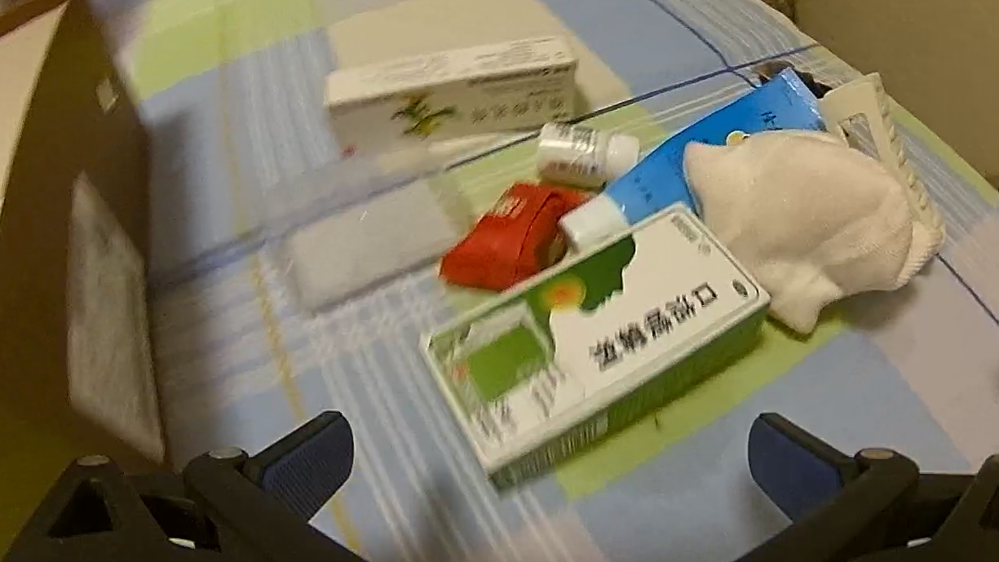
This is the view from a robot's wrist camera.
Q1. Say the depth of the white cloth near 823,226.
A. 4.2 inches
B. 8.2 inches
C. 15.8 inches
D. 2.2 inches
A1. B.

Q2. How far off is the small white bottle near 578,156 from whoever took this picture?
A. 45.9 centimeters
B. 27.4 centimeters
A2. B.

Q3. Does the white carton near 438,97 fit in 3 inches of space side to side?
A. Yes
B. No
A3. A.

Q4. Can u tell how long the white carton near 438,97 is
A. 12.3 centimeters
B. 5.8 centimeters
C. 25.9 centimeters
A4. A.

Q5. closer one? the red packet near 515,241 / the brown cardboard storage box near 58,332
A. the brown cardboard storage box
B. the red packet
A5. A.

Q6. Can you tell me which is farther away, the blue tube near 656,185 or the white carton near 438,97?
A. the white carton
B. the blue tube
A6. A.

